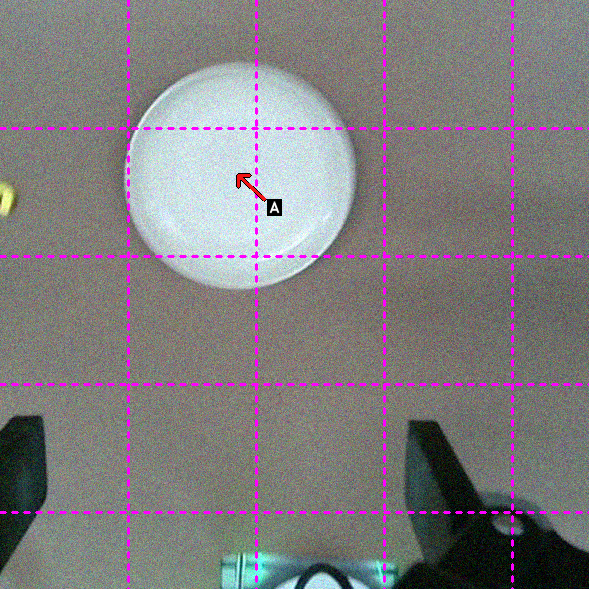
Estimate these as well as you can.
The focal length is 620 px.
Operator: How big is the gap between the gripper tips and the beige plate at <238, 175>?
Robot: approximately 40.4 cm
